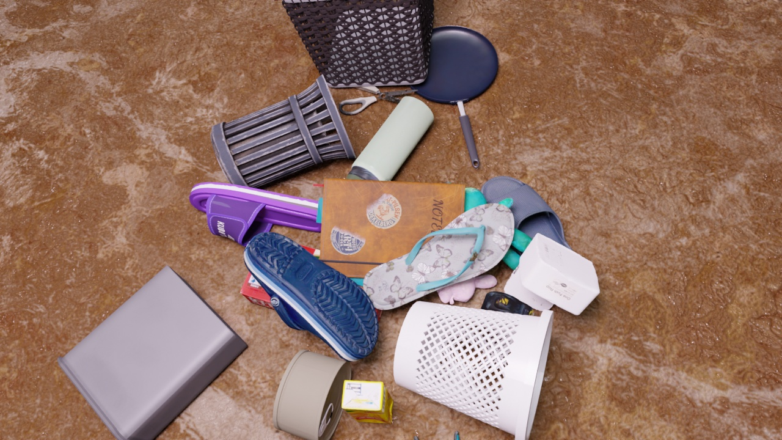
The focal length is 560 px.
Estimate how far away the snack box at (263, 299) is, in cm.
96.2
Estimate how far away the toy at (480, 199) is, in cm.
94.6
